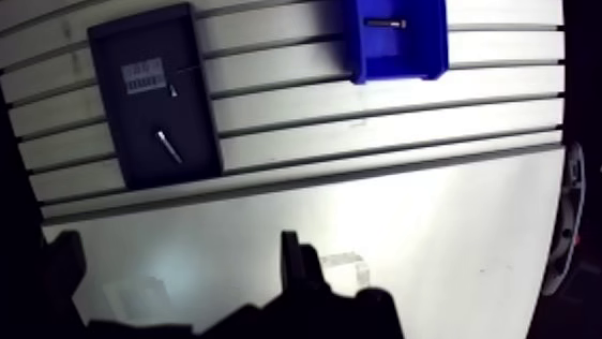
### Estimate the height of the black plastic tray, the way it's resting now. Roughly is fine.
3 centimetres.

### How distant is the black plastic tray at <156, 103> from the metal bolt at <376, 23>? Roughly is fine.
28 centimetres.

